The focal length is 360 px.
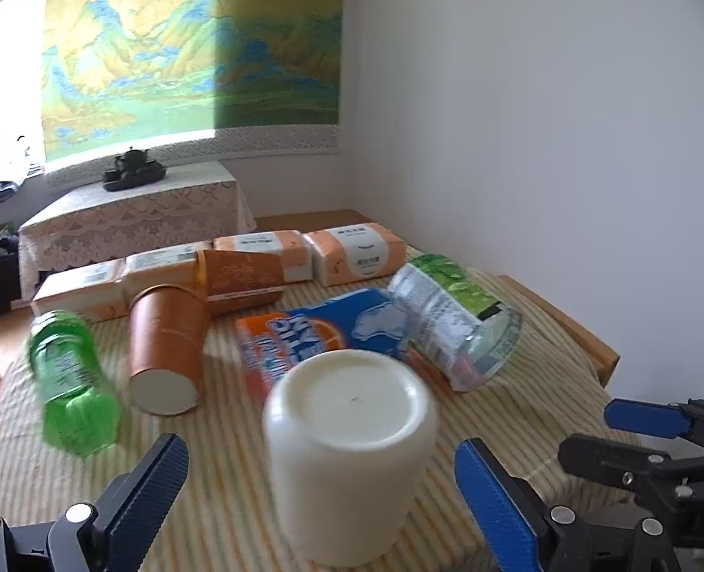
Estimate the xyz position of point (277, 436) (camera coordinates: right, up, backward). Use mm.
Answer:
(-27, -55, -122)

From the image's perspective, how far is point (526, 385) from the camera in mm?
280

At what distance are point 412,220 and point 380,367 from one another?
138.8 centimetres

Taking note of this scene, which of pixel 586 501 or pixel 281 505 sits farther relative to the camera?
pixel 586 501

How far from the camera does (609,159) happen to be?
671 millimetres

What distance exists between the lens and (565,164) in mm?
796

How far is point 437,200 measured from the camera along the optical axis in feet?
4.33

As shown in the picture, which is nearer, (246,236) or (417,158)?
(246,236)

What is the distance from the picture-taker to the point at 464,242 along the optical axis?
1.22m

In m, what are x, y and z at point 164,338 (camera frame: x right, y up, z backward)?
(-0.131, -0.034, -0.226)

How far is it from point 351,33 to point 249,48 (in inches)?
20.71

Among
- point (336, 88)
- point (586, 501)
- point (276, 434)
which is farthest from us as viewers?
point (336, 88)

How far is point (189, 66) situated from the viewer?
130.7 cm

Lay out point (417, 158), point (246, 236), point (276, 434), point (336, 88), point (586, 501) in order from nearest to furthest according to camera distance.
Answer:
1. point (276, 434)
2. point (586, 501)
3. point (246, 236)
4. point (417, 158)
5. point (336, 88)

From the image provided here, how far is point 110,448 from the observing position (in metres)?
0.19

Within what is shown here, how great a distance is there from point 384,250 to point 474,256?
83.8cm

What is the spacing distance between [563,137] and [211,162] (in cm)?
132.0

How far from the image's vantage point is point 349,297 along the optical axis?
27.4cm

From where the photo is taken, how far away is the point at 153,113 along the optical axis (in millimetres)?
1334

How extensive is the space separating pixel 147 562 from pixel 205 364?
0.18 m

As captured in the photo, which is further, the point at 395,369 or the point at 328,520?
the point at 395,369

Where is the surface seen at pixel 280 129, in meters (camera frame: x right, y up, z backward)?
(-0.333, 0.780, -1.634)

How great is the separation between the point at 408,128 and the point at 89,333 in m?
1.42
